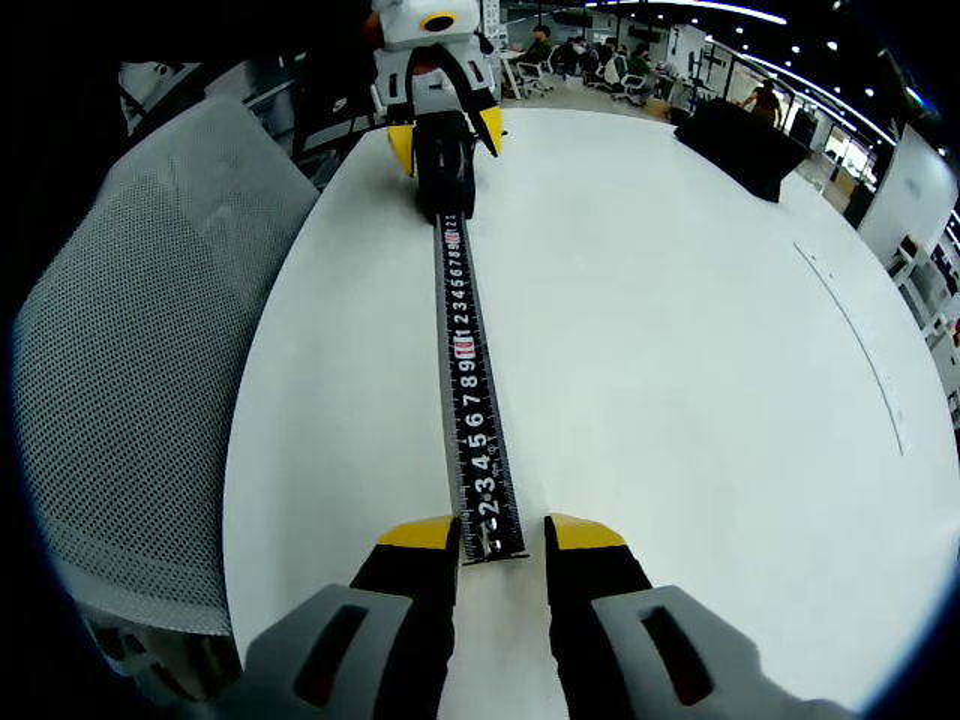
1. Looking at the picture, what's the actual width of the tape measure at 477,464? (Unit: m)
Around 0.026 m
